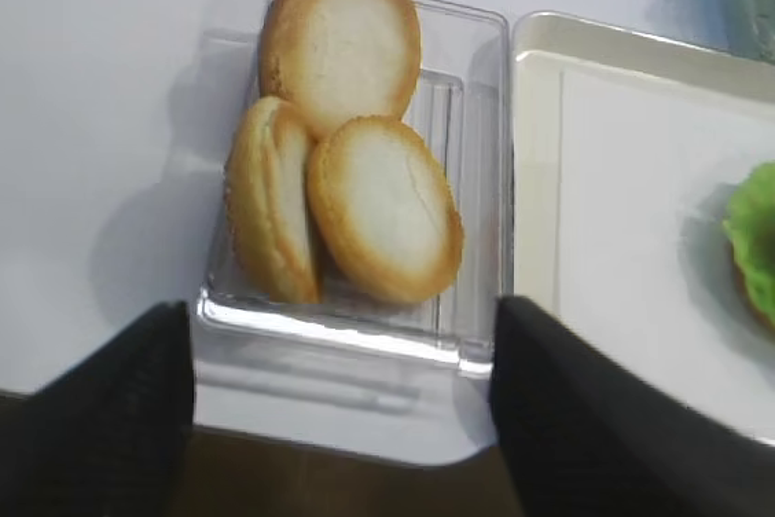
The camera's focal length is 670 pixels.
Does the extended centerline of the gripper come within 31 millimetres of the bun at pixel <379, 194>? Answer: No
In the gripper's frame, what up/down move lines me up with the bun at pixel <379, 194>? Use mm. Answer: Down: 36 millimetres
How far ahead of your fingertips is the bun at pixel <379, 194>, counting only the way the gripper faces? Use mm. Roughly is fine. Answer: 197 millimetres
